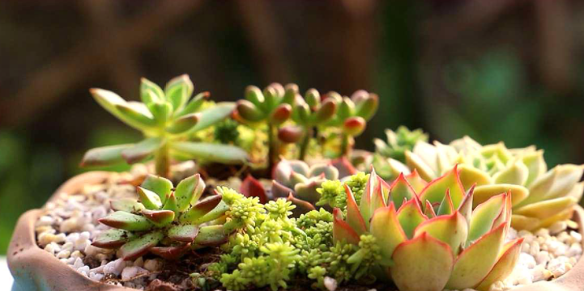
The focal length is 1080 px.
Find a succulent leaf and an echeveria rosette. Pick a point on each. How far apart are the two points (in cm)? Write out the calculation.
Succulent leaf: pixel (140, 245), depth ≈ 43.0 cm
Echeveria rosette: pixel (164, 127), depth ≈ 49.8 cm
Gap across the image ≈ 4.8 cm
Depth gap = 49.8 − 43.0 = 6.8 cm
Total distance = √(gap across the image² + depth gap²) = √(4.8² + 6.8²) = 8.3 cm
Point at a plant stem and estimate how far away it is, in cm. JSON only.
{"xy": [162, 161], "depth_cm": 51.8}
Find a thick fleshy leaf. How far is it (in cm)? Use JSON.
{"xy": [211, 152], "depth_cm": 50.5}
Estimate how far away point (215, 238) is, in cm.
43.3
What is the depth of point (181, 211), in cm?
43.8
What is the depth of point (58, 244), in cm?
47.1
